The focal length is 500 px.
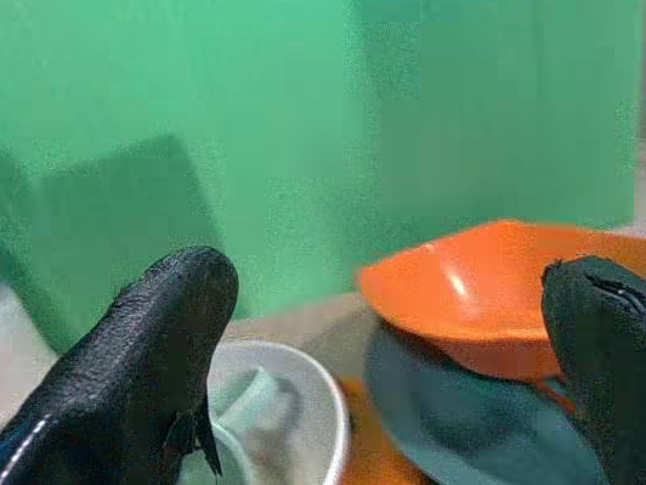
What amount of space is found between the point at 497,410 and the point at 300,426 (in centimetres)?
11.8

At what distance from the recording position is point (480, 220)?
44.7cm

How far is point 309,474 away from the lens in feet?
0.85

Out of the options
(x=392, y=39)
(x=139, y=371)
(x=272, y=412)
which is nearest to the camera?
(x=139, y=371)

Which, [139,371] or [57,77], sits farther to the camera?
[57,77]

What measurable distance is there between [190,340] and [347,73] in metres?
0.35

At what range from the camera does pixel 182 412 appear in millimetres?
78

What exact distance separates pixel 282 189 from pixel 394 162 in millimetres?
99

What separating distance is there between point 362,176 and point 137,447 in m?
0.38

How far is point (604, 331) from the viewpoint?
7.7 cm

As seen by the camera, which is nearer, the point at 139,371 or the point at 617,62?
the point at 139,371

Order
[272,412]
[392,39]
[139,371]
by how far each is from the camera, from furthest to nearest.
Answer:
[392,39]
[272,412]
[139,371]

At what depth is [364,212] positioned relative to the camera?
44.2 centimetres

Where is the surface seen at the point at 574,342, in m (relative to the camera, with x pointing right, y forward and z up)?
(0.045, 0.086, -0.018)

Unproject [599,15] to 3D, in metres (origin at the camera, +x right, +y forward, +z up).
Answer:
(0.216, 0.374, 0.178)

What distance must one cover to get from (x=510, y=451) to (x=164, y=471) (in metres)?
0.24

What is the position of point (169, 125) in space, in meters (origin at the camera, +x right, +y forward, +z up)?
(-0.124, 0.407, 0.095)

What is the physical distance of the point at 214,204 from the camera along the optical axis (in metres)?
0.44

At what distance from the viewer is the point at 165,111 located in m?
0.40

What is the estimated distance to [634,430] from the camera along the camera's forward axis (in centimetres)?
7.0

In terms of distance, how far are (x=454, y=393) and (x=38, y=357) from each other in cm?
34.8

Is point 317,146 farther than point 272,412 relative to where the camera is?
Yes

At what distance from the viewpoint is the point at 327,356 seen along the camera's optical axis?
39.7cm
